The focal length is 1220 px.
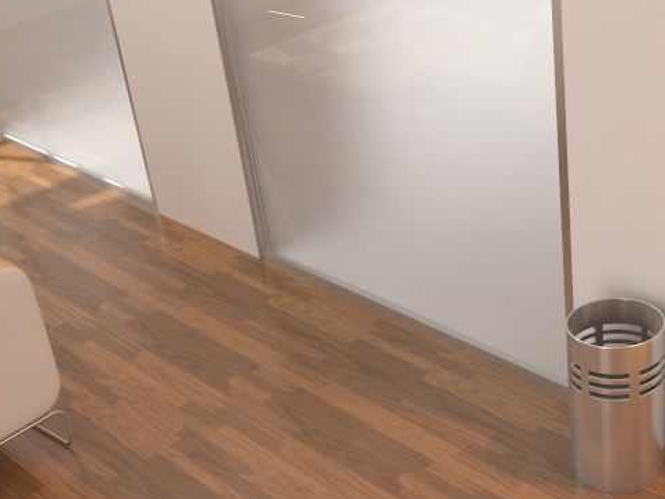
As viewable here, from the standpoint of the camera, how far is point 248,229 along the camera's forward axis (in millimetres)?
4626

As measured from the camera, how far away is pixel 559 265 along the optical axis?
11.1ft

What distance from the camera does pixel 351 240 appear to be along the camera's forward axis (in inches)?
163

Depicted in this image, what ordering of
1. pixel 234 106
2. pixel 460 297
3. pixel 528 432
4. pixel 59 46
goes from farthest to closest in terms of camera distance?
pixel 59 46
pixel 234 106
pixel 460 297
pixel 528 432

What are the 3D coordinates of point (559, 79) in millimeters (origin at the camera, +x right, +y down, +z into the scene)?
(576, -429, 3113)

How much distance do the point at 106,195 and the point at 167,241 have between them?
2.10 feet

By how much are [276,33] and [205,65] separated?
46 cm

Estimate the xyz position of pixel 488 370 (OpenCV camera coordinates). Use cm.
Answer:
(48, 37, 375)

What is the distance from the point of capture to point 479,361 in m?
3.80

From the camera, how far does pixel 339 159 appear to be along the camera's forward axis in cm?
402

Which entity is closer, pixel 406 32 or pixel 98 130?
pixel 406 32

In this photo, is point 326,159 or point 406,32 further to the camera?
point 326,159

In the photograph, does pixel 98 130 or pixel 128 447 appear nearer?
pixel 128 447

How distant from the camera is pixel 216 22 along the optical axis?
4.25 meters

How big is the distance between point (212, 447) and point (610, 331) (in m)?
1.21

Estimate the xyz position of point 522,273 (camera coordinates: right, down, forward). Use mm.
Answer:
(552, 70, 3528)

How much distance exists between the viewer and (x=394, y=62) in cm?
361

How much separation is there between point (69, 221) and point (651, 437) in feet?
9.58

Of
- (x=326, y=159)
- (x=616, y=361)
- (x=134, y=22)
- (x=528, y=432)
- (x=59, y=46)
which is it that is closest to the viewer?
(x=616, y=361)

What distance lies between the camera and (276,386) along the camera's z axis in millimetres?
3831

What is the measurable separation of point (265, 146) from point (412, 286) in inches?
30.6

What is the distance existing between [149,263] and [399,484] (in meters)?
1.78

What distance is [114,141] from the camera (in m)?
5.25
